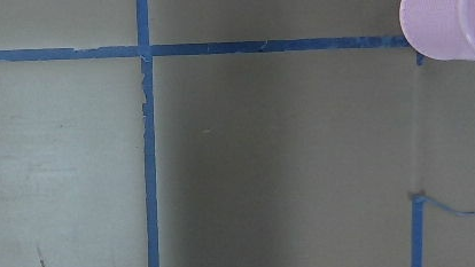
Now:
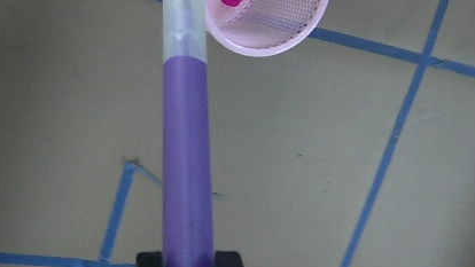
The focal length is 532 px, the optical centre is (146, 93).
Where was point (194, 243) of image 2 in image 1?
moved
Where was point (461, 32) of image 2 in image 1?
out of view
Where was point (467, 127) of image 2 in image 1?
out of view
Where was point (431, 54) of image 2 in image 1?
out of view
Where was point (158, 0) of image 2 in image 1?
[405, 45]
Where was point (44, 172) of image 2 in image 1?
[339, 218]
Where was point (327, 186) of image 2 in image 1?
out of view
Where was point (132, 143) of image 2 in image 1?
[414, 177]
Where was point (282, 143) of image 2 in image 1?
out of view
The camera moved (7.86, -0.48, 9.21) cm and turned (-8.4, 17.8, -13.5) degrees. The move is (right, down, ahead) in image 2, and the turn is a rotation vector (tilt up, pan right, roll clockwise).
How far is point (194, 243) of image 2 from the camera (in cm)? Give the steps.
In image 1: it moved, so can't triangulate
Depth ≈ 15.0 cm
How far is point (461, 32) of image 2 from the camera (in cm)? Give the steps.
In image 1: out of view, so can't triangulate
Depth ≈ 49.0 cm
